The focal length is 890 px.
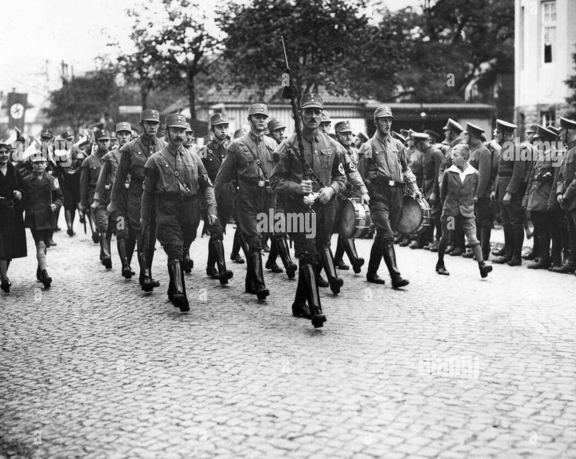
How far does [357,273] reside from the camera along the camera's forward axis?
1266 cm

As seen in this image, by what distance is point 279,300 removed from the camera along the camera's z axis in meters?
10.5

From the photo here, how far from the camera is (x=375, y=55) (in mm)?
28696

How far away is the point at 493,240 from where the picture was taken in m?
17.6

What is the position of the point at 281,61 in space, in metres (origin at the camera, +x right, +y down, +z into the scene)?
(-0.18, -4.73, 25.37)

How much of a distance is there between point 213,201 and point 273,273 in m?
2.80

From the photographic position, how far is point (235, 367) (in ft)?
23.5

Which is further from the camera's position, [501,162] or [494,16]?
[494,16]

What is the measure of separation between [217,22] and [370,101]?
17355mm

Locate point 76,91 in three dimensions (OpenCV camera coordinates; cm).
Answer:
(-1185, -775, 5025)

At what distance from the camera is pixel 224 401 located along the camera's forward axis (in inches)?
243

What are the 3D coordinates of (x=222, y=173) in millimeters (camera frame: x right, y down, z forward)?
(-819, -695, 11149)

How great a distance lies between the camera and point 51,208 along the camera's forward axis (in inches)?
517

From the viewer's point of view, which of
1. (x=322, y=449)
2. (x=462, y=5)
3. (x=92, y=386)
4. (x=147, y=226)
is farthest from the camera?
(x=462, y=5)

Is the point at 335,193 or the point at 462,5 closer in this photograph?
the point at 335,193

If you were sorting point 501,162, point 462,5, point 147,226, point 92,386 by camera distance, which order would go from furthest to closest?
point 462,5 > point 501,162 > point 147,226 > point 92,386

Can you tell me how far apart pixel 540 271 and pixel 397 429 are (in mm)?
8165

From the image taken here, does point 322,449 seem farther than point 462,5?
No

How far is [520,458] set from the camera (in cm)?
486

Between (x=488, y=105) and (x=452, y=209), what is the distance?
33.4 metres

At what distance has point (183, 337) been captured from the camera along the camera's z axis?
27.8 ft

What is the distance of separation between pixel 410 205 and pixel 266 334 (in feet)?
11.7

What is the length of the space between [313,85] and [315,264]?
2044cm
